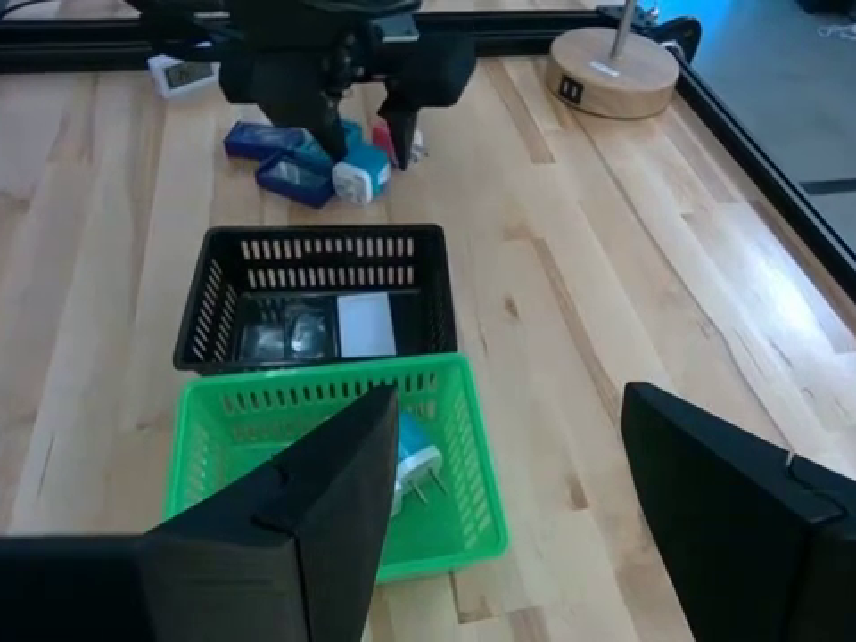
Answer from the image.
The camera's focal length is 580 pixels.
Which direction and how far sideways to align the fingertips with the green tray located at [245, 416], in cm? left: 13.6
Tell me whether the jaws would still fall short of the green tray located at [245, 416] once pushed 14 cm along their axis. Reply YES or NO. YES
